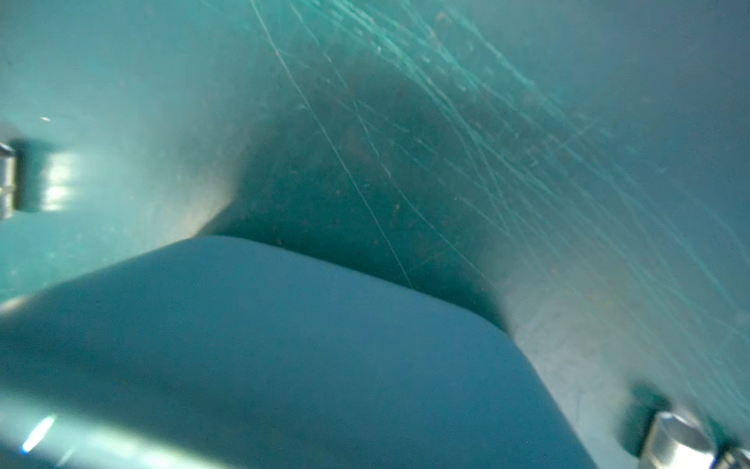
Prompt: left/right distance from the fingertips to the small shiny chrome cylindrical socket @ 678,446
Response: Looks like 97 millimetres to the right.

